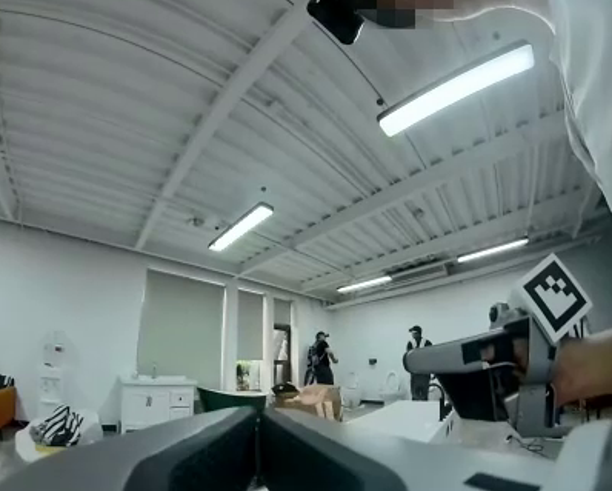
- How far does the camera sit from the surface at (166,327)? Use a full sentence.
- In camera coordinates, the surface at (166,327) has a depth of 3.03 meters.
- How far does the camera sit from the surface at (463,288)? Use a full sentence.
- In camera coordinates, the surface at (463,288) has a depth of 4.44 meters.
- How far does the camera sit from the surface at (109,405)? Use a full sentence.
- In camera coordinates, the surface at (109,405) has a depth of 1.84 meters.
